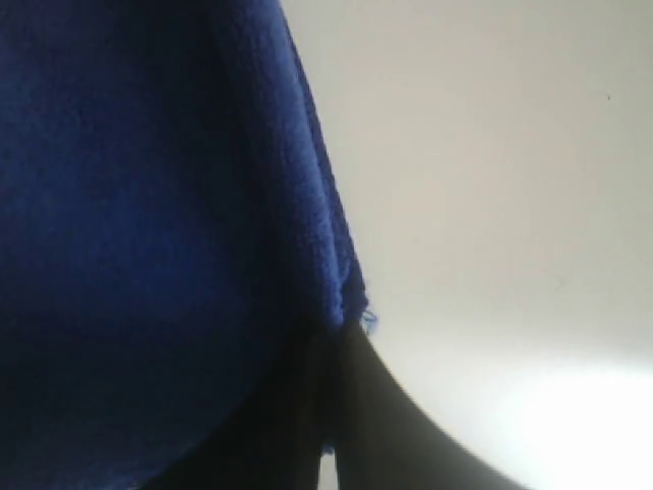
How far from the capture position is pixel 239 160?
12.9 centimetres

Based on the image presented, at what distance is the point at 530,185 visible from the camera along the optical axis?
0.189 metres

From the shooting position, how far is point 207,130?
0.127 meters

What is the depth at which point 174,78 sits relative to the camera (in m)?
0.124

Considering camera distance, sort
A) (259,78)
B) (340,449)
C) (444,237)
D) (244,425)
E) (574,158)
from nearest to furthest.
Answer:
(244,425)
(340,449)
(259,78)
(444,237)
(574,158)

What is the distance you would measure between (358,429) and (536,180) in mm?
147

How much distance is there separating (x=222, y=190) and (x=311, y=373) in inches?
2.27

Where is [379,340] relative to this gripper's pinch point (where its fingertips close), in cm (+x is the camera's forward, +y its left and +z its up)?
(2.2, -1.6, -0.1)

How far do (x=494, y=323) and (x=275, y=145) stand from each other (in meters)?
0.099

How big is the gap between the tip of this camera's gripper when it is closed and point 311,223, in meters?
0.033

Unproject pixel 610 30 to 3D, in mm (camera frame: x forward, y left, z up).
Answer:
(235, -132, 90)

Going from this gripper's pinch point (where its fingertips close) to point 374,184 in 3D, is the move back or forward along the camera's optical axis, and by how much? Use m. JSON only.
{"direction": "forward", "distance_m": 0.026}

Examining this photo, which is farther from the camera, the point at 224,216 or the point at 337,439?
the point at 224,216

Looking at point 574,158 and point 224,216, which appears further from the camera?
point 574,158

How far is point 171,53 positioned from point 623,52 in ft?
0.714

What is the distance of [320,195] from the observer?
12.9cm

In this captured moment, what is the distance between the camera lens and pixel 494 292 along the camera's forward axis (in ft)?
0.564

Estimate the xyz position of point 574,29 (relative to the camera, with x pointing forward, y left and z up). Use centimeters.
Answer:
(21.7, -10.7, 8.3)

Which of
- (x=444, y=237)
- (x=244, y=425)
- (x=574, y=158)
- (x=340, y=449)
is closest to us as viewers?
(x=244, y=425)

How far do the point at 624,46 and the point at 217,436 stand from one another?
0.851 ft

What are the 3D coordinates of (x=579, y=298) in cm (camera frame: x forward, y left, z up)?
(20.1, -10.0, -3.0)

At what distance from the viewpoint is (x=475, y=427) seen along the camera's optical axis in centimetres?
16.1

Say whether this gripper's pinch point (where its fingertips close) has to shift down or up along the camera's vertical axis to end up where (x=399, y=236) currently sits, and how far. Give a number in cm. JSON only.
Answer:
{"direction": "up", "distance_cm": 2.8}

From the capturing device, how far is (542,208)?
19.2cm

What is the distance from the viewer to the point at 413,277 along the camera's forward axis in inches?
5.96

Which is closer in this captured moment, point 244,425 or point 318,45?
point 244,425

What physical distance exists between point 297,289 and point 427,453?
0.219 ft
